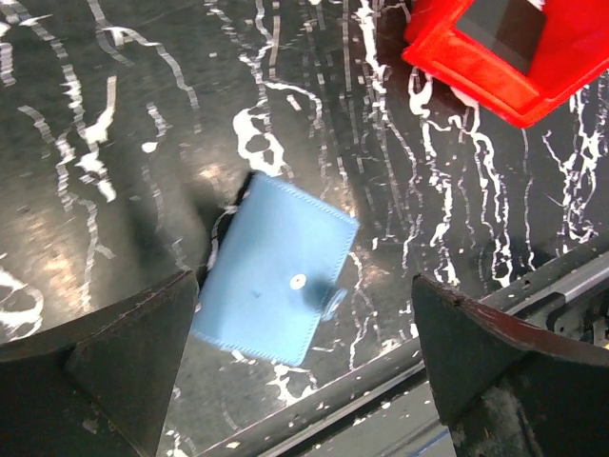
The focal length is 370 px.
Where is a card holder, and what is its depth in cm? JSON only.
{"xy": [269, 289], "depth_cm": 22.7}
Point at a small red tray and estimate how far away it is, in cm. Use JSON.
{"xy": [572, 56], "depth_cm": 25.0}
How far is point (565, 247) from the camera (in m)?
0.36
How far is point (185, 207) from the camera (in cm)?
21.8
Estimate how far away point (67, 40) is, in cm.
18.3
